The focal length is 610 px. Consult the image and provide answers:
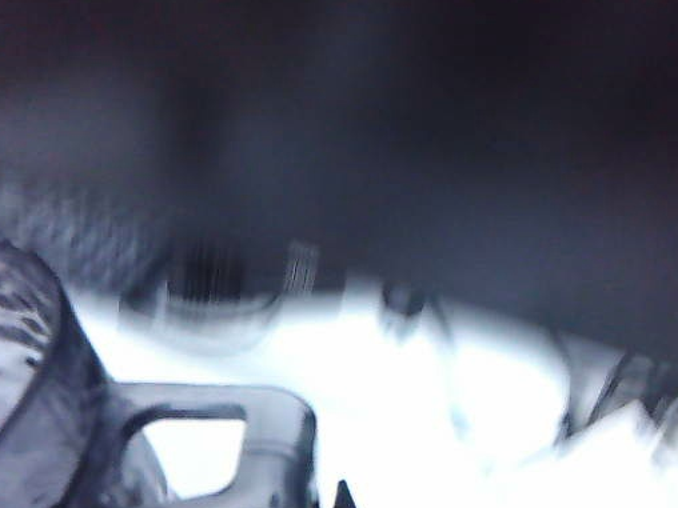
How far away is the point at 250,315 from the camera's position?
1.725 ft

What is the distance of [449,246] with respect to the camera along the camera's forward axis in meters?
0.373

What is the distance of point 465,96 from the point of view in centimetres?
30.8

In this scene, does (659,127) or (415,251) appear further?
(415,251)

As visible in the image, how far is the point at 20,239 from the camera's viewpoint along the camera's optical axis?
0.555 m

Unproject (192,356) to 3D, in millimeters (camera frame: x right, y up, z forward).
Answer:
(-118, -83, 499)

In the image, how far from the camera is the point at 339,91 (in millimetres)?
333

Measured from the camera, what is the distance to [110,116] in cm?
40.9

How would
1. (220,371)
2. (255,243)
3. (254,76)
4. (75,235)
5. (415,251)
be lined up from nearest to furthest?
(254,76) → (415,251) → (255,243) → (220,371) → (75,235)

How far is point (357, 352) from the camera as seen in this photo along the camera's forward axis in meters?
0.521

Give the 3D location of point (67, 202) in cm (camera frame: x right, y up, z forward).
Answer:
(-20.9, 4.0, 48.4)

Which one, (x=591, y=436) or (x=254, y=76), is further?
(x=591, y=436)

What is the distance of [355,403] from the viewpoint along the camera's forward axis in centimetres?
48.1

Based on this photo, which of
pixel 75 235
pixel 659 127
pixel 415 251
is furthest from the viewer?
pixel 75 235

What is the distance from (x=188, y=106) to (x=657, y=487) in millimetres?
434

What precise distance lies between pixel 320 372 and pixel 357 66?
0.269m

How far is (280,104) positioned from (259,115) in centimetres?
1.8

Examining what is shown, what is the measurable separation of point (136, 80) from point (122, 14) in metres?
0.040

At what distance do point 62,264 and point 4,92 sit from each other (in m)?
0.157

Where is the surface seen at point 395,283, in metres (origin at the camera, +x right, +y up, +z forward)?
(0.039, -0.020, 0.411)

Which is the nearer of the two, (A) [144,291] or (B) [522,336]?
(B) [522,336]

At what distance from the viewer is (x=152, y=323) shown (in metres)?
0.517

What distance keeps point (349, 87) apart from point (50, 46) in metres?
0.198
